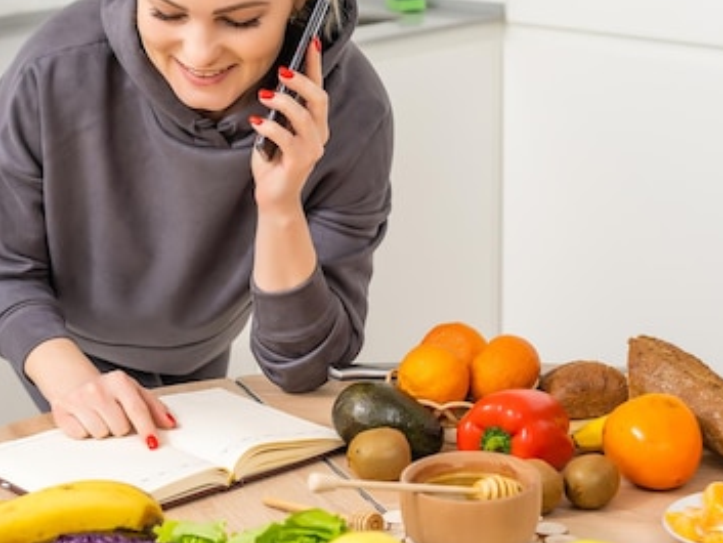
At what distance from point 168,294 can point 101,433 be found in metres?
0.43

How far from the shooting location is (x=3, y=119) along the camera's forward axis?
2.02 metres

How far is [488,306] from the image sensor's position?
11.2ft

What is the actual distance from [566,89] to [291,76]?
145 centimetres

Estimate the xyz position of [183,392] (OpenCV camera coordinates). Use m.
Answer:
(-0.19, 0.13, 1.91)

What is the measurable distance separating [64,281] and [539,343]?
1.42 metres

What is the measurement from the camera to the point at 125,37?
1964mm

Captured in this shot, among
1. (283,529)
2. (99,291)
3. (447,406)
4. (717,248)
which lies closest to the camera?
(283,529)

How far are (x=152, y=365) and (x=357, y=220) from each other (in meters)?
0.36

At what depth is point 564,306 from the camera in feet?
10.9

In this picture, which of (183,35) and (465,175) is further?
(465,175)

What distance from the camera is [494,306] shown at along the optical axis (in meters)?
3.42

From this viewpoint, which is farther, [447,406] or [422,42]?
[422,42]

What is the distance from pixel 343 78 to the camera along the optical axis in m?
2.08

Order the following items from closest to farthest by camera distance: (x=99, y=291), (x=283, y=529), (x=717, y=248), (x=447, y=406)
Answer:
(x=283, y=529)
(x=447, y=406)
(x=99, y=291)
(x=717, y=248)

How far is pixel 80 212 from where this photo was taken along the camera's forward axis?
2093mm

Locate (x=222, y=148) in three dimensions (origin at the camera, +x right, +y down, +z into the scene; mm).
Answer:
(-158, -140, 2085)

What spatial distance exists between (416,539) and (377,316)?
1.76m

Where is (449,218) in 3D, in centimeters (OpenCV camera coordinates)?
(16, -10, 332)

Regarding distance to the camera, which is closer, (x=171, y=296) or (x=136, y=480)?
(x=136, y=480)

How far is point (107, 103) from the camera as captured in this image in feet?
6.75

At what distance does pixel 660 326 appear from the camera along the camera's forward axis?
3.17 metres

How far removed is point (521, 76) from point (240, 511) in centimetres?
181
